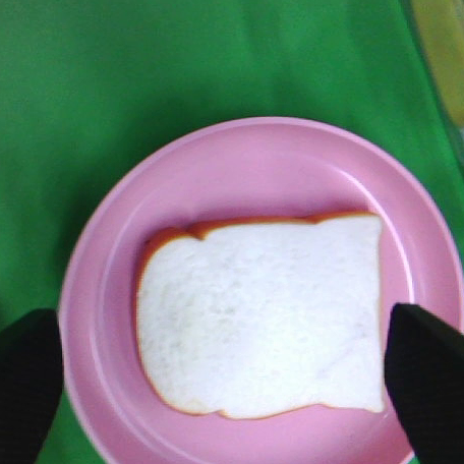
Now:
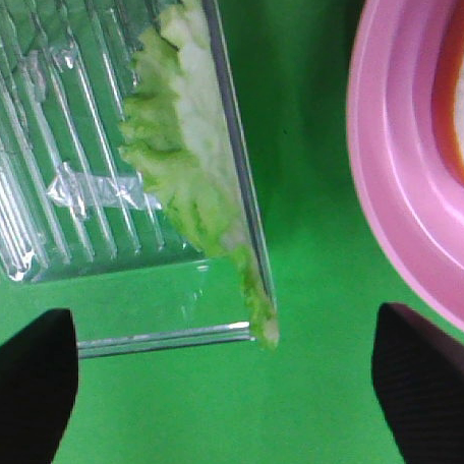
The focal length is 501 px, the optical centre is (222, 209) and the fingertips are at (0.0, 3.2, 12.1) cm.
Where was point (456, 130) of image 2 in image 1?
[149, 376]
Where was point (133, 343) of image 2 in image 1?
out of view
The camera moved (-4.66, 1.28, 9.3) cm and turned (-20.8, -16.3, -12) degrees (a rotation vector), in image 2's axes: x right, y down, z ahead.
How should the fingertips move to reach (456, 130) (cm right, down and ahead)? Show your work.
Same point in image 1: (149, 376)
Lens distortion: small
Without the rotation = (149, 376) rotated by (20.8, 16.3, 12) degrees = (280, 185)
Shift in x = 280 - 456 = -176 px
Pixels from centre = 280 - 222 = 58 px
Depth = (focal length × move right - pixels from centre × move ahead) / shift = (501 × (-4.66) - 58 × 9.3) / (-176) = (-2334.66 - 539.4) / (-176) = -2874.06 / (-176) = 16.3 cm
Right of the camera = (x - centre x) × depth / focal length = (456 - 222) × 16.3 / 501 = 7.6 cm
Down from the camera = (y - centre y) × depth / focal length = (130 - 209) × 16.3 / 501 = -2.6 cm
From the fingertips = (right, down, depth) - fingertips = (7.6, -2.6, 16.3) - (0.0, 3.2, 12.1) = (7.6, -5.8, 4.2) cm
Between the fingers? no
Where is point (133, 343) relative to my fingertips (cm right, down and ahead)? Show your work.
Same point in image 1: out of view, so can't triangulate
Estimated depth ≈ 18.4 cm
Right of the camera = (x - centre x) × depth / focal length = (133 - 222) × 18.4 / 501 = -3.3 cm
Down from the camera = (y - centre y) × depth / focal length = (343 - 209) × 18.4 / 501 = 4.9 cm
From the fingertips = (right, down, depth) - fingertips = (-3.3, 4.9, 18.4) - (0.0, 3.2, 12.1) = (-3.3, 1.7, 6.3) cm
Between the fingers? no
